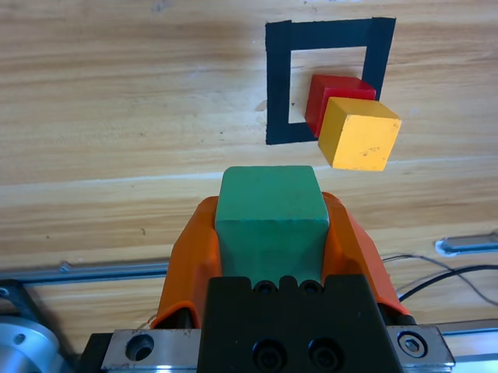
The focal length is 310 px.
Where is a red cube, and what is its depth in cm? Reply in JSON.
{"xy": [325, 85], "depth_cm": 23.0}
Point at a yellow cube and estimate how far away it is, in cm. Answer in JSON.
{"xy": [360, 128], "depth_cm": 20.2}
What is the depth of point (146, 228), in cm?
33.7
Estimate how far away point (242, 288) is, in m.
0.077
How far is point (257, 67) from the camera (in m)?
0.252
